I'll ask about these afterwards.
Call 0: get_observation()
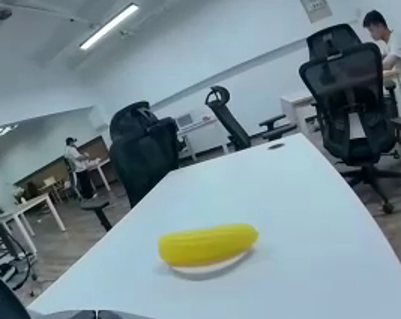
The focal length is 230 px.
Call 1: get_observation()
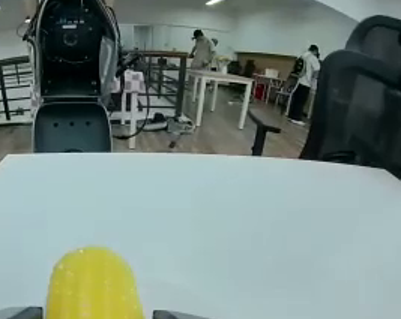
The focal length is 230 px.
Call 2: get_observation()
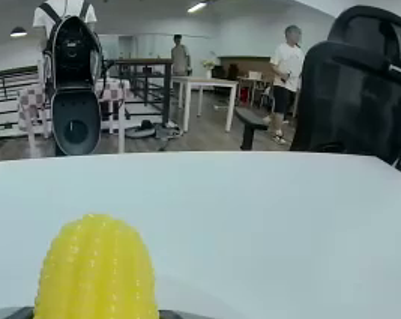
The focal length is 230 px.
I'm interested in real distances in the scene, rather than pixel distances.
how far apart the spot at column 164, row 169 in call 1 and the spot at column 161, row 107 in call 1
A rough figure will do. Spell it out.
Ten feet.
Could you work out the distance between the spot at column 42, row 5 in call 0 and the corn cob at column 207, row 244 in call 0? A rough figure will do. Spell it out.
Thirteen feet.
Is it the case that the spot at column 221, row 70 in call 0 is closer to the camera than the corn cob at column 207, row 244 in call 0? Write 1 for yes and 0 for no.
0
